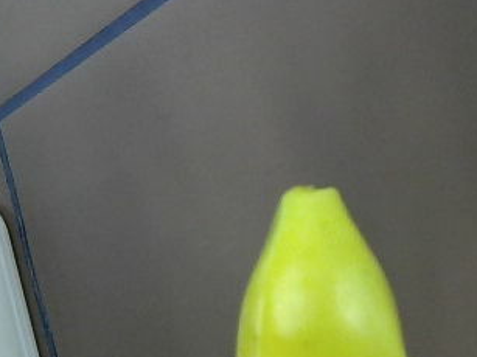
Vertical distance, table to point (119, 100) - 0.0 centimeters
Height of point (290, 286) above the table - 16.9 centimeters
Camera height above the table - 27.0 centimeters
